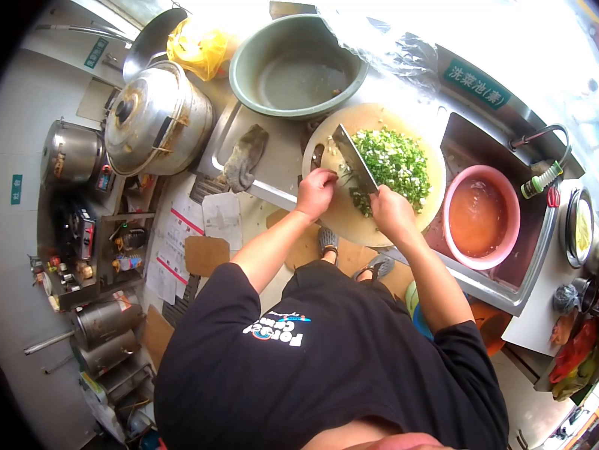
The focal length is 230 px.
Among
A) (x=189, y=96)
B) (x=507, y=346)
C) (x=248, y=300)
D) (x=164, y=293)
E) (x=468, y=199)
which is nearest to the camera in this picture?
(x=248, y=300)

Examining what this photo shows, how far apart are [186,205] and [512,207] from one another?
5.949 feet

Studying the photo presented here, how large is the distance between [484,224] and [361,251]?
2.352ft

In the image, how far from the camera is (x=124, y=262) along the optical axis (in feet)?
4.51

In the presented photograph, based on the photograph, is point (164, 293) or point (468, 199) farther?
point (164, 293)

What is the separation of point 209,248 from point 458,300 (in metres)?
1.48

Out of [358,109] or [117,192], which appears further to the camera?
[117,192]

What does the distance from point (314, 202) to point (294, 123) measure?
249 mm

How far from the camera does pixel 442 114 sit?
51.0 cm

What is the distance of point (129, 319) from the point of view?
151.2 centimetres

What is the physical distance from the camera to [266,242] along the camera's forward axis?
0.42 meters

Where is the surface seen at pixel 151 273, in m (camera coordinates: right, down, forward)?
(-1.246, 0.387, 1.616)

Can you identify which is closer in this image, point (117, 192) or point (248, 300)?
point (248, 300)

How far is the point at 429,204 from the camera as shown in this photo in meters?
0.52

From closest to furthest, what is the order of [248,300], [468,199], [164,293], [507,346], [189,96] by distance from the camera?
[248,300] < [189,96] < [468,199] < [507,346] < [164,293]

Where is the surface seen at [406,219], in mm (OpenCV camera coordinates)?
(192, -11, 388)

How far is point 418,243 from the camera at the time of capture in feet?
1.17

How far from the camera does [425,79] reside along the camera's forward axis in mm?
468

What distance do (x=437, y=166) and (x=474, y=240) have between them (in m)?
0.37

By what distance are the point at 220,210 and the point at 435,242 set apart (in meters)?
1.23

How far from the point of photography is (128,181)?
125.9 centimetres

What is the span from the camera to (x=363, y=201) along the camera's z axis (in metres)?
0.54

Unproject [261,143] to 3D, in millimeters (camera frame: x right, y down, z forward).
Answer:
(-108, -222, 603)
